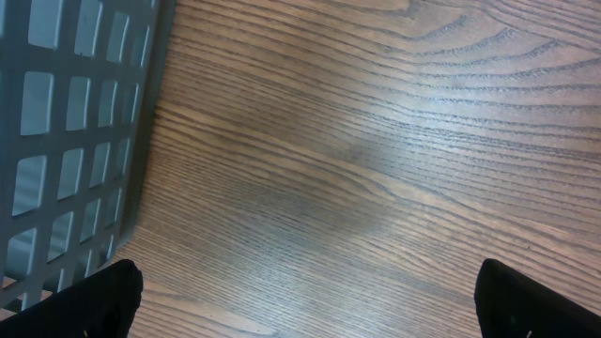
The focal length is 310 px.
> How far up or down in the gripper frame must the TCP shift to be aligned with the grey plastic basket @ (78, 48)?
up: 6 cm
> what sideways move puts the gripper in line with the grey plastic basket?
left: 11 cm
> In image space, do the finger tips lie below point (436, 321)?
no
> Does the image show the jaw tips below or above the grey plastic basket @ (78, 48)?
below
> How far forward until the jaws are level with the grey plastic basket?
9 cm
